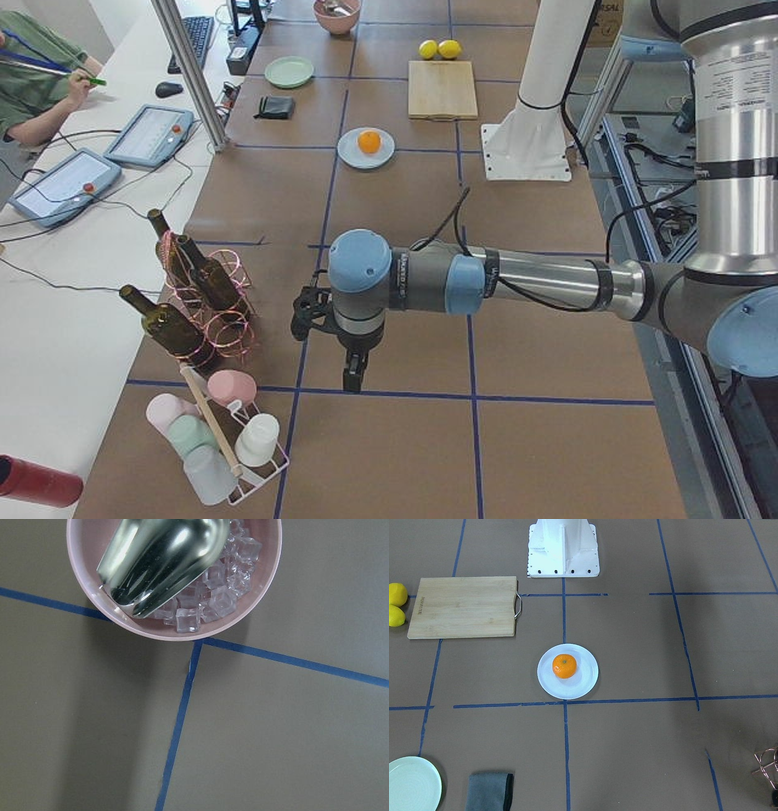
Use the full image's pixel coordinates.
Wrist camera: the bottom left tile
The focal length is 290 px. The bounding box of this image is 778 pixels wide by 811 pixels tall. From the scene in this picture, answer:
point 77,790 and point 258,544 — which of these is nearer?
point 258,544

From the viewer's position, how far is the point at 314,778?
0.37 m

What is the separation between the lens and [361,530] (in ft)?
1.21

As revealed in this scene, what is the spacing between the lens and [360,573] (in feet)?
1.21

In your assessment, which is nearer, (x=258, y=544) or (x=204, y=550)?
(x=204, y=550)

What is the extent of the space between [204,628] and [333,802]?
11.11 inches

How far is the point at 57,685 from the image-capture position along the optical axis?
0.36 m

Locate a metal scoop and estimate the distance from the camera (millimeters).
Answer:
(164, 554), 284 millimeters

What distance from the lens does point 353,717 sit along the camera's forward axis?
36.9 centimetres

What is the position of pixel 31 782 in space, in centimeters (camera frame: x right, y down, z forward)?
(-20.3, 14.6, 35.6)

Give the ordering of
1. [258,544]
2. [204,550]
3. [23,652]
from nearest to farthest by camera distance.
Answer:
[204,550], [258,544], [23,652]

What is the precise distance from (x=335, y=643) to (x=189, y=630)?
0.641 ft

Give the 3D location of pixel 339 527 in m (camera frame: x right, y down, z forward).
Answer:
(0.188, -0.178, 0.367)

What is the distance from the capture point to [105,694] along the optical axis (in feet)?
1.18

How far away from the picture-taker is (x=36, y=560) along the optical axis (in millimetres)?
355

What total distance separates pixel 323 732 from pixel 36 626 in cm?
38.6

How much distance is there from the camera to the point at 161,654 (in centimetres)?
36.0

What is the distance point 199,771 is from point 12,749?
0.767 ft
